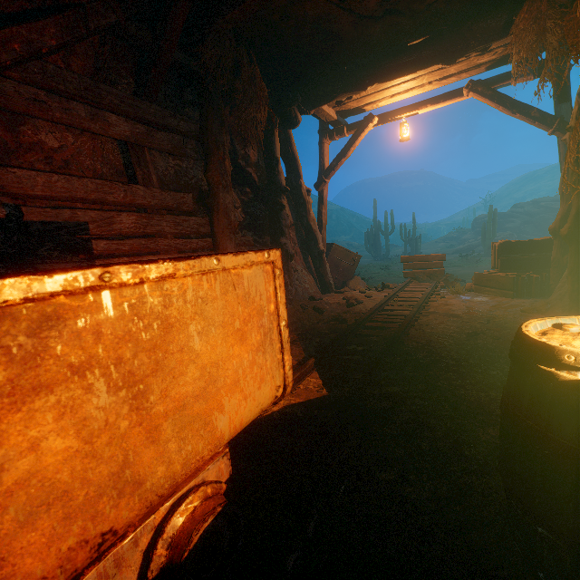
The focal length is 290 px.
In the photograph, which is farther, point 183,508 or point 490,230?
point 490,230

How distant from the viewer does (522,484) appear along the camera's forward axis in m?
1.15

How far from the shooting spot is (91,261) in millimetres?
2914

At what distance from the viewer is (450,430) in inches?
79.6

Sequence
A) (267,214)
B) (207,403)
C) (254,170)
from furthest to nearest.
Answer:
1. (267,214)
2. (254,170)
3. (207,403)

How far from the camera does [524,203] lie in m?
32.0

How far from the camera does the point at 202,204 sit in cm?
464

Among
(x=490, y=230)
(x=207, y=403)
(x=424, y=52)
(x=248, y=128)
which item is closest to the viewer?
(x=207, y=403)

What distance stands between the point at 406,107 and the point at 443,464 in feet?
24.3

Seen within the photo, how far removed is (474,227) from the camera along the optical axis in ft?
106

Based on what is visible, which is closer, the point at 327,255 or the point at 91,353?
the point at 91,353

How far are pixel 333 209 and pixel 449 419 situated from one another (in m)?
64.6

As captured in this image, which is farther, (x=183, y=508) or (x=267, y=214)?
(x=267, y=214)

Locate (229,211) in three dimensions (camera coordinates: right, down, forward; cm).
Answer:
(-86, -112, 412)

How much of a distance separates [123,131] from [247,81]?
5.81 feet

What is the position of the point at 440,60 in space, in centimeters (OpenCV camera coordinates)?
(224, -340, 430)

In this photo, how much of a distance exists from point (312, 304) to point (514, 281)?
12.7ft

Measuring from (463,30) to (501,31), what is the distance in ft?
1.53

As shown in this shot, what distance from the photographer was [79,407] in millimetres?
659

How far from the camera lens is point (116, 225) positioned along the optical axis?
311 centimetres

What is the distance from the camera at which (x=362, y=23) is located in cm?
382

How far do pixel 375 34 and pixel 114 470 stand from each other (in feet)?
18.0

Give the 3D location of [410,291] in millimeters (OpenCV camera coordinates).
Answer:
(3060, 34, 7336)
